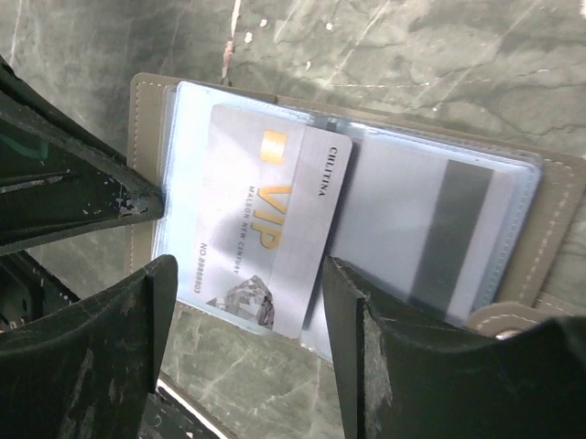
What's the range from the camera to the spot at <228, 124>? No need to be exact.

roughly 145 mm

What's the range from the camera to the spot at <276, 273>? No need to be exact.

roughly 156 mm

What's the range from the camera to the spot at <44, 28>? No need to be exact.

roughly 230 mm

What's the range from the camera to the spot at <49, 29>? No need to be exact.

roughly 228 mm

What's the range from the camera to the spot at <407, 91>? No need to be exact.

roughly 135 mm

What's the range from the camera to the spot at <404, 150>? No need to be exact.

roughly 127 mm

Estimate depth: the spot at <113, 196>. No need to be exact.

roughly 157 mm

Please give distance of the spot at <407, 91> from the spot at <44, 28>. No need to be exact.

roughly 226 mm

